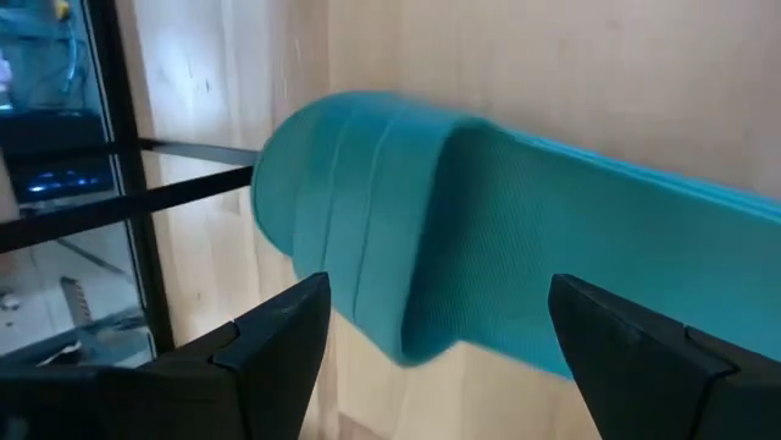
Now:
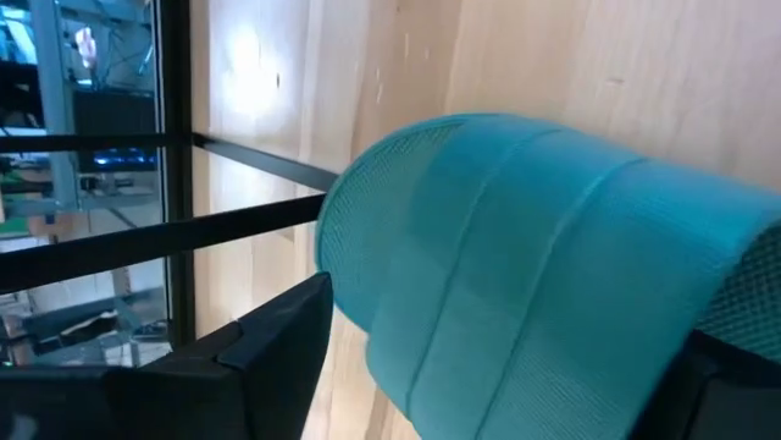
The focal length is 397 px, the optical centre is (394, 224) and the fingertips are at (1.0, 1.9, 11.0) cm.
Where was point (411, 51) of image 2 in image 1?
[302, 53]
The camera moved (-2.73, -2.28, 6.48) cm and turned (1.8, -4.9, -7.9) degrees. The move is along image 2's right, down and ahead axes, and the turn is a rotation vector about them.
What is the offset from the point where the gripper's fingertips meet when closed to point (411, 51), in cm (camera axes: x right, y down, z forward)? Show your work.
In image 1: (302, 53)
Lens distortion: small
Without the rotation = (302, 53) rotated by (-1.8, 4.9, 7.9) degrees = (361, 61)
Disparity in x = 361 - 411 = -50 px
Pixels from centre = 361 - 394 = -33 px
Depth = (focal length * move right - pixels from centre * move ahead) / disparity = (397 * (-2.73) - (-33) * 6.48) / (-50) = (-1083.81 - (-213.84)) / (-50) = -869.97 / (-50) = 17.4 cm
Right of the camera = (x - centre x) * depth / focal length = (411 - 394) * 17.4 / 397 = 0.7 cm
Down from the camera = (y - centre y) * depth / focal length = (51 - 224) * 17.4 / 397 = -7.6 cm
From the fingertips = (right, down, depth) - fingertips = (0.7, -7.6, 17.4) - (1.0, 1.9, 11.0) = (-0.3, -9.5, 6.4) cm
Between the fingers? no
